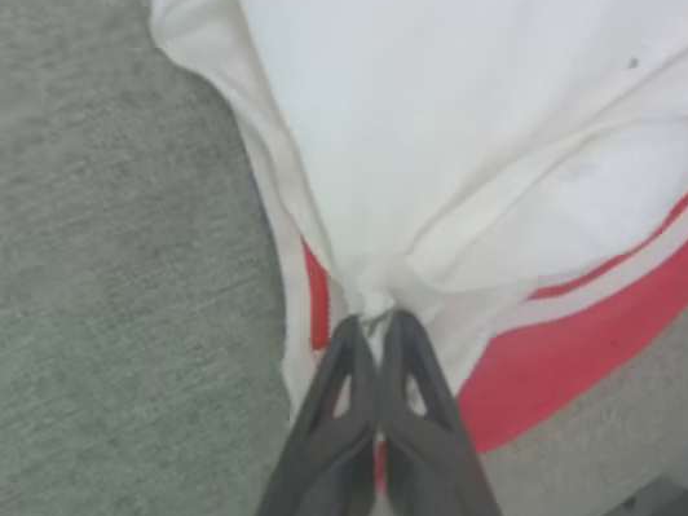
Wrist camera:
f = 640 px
Work out how far the garment seen at (569, 61) is from the camera's viewpoint. No need to be exact. Answer: 119 mm, roughly.
Work out how far the point at (515, 10) is from the camera's viewpoint. No need to be exact. Answer: 120 mm, roughly.
Work out how far the point at (617, 226) is from the camera's viewpoint. No need to be exact. Answer: 116 mm, roughly.
Work out how far the point at (66, 423) is from the camera's viewpoint. No need to be exact. Answer: 125 mm, roughly.
Work out how far the point at (581, 142) is from the camera's viewpoint. No need to be exact. Answer: 116 mm, roughly.
Work out how far the point at (8, 344) is from the camera's viewpoint. No need to be exact. Answer: 122 mm, roughly.
What is the distance between the point at (66, 423) and the garment seen at (569, 61), measured point to point? No need to be exact. Answer: My estimate is 118 mm.
Please report the distance between the lens and the point at (309, 53). No need to be exact. Answer: It's about 118 mm away.
